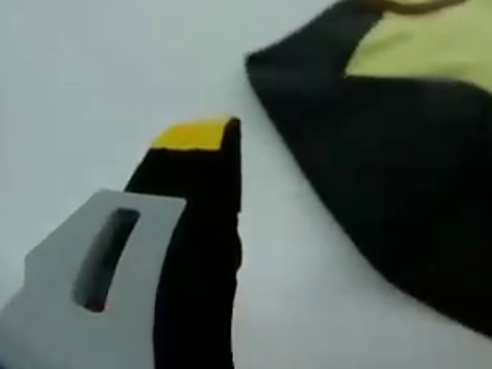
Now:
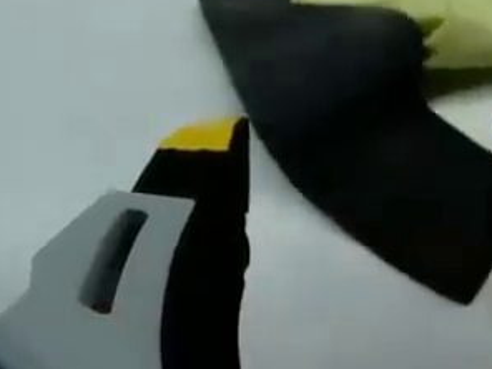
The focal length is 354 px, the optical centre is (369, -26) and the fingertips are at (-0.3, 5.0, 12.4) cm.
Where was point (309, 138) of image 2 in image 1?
[389, 225]
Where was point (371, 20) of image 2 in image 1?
[445, 97]
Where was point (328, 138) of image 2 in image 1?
[407, 223]
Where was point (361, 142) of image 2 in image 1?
[438, 220]
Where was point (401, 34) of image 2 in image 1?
[472, 108]
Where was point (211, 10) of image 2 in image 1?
[261, 82]
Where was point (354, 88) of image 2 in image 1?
[434, 173]
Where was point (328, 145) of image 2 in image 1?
[407, 229]
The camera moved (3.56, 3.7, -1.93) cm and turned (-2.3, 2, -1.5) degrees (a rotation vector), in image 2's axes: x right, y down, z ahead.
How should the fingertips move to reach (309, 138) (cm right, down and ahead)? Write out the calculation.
Same point in image 1: (389, 225)
Lens distortion: too large to triangulate
Depth by eye ~ 17.7 cm
Right of the camera ~ -3.3 cm
Down from the camera ~ 9.0 cm
From the fingertips = (right, down, depth) - fingertips = (-3.3, 9.0, 17.7) - (-0.3, 5.0, 12.4) = (-3.0, 4.0, 5.3) cm
Is that point where the fingertips would close? no
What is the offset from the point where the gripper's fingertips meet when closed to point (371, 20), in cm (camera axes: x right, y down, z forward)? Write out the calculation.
Same point in image 1: (445, 97)
Lens distortion: too large to triangulate
Depth by eye ~ 23.0 cm
Right of the camera = (x - centre x) * depth / focal length = (371 - 369) * 23.0 / 354 = 0.1 cm
Down from the camera = (y - centre y) * depth / focal length = (20 - (-26)) * 23.0 / 354 = 3.0 cm
From the fingertips = (right, down, depth) - fingertips = (0.1, 3.0, 23.0) - (-0.3, 5.0, 12.4) = (0.4, -2.0, 10.6) cm
Is that point where the fingertips would close? no
